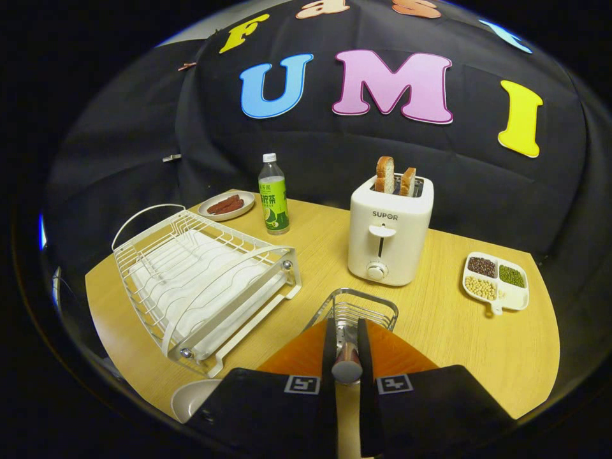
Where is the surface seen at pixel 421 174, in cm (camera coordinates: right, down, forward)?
(32.3, -18.7, 51.8)

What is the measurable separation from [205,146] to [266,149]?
40.2 centimetres

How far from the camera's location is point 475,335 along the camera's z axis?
193 millimetres

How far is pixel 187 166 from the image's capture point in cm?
94.8

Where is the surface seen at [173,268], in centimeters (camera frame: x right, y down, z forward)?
(-31.4, 9.3, 40.4)

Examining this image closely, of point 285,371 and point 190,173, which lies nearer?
point 285,371

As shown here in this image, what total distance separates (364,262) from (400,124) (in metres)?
0.456

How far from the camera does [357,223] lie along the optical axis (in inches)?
11.71

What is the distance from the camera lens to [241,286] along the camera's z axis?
34.1 centimetres

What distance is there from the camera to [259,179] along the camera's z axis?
1.474ft

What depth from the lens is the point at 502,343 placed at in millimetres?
155

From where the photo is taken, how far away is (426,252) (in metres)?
0.396

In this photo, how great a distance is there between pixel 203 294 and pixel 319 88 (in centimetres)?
68.8

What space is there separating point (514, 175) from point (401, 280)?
531 millimetres

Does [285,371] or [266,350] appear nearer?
[285,371]

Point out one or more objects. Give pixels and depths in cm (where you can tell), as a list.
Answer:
- toaster (390,233): 25.7 cm
- plate (190,398)
- wire basket (353,311)
- table (445,331): 21.8 cm
- empty dish rack (203,280): 36.4 cm
- spoon (347,364): 7.3 cm

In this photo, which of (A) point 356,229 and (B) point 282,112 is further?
(B) point 282,112

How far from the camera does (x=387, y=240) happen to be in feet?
0.904
